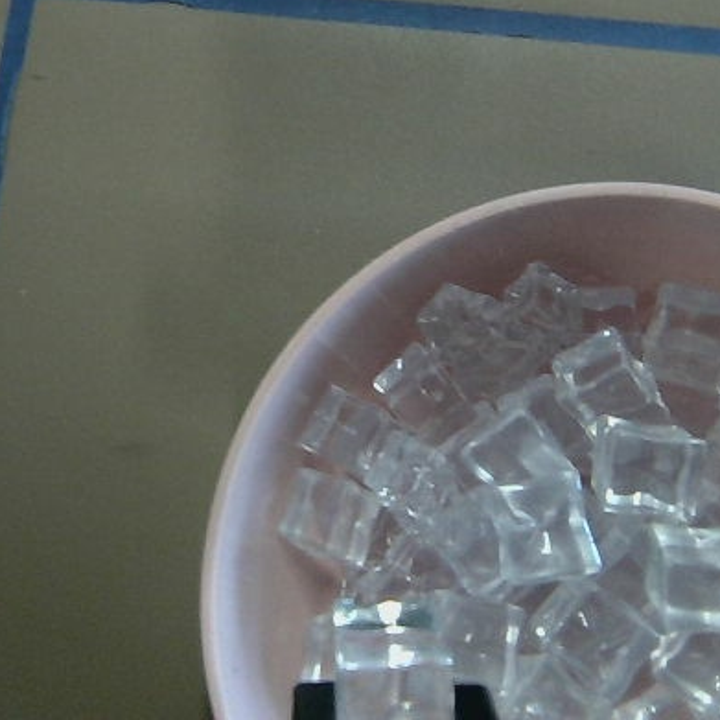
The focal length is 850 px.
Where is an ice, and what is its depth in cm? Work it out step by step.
Position in the image: (695, 319)
Endpoints: (677, 384), (701, 289)
Apparent size = √((701 − 677)² + (384 − 289)²) = 98 px
Real size ≈ 2.9 cm
Distance from the camera = focal length × real size / apparent size = 850 × 2.9 / 98 = 25.2 cm
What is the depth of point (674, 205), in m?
0.211
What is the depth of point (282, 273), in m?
0.317
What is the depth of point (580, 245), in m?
0.244
